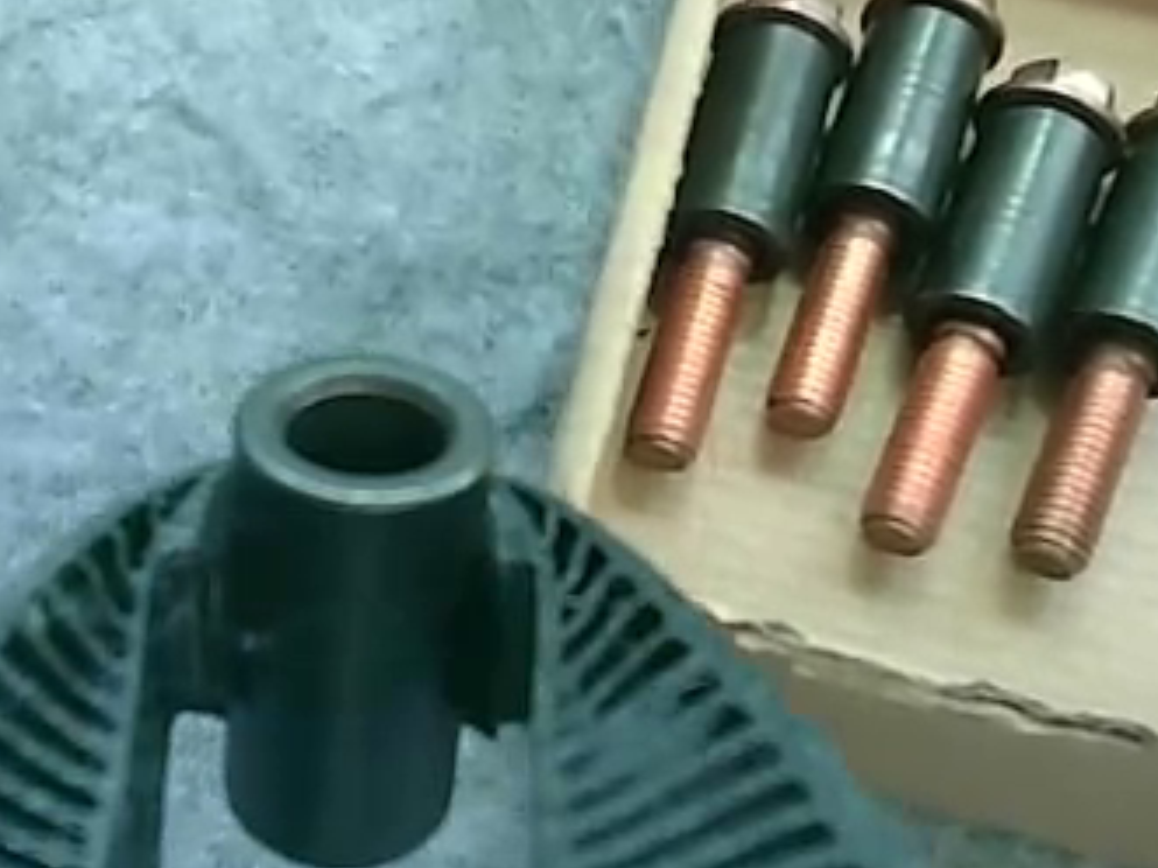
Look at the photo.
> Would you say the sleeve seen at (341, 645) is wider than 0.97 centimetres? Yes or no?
yes
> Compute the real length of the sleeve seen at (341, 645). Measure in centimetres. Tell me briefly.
3.9 centimetres.
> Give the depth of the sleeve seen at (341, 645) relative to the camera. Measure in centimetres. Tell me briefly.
Roughly 11.0 centimetres.
